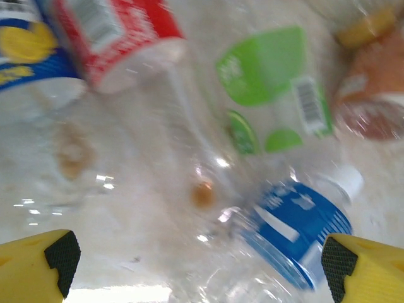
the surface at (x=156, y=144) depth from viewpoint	183 mm
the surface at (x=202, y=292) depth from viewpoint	187 mm
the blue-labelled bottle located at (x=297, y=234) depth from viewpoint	147 mm
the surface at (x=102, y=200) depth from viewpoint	170 mm
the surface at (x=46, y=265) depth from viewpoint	76 mm
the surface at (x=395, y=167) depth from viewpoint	251 mm
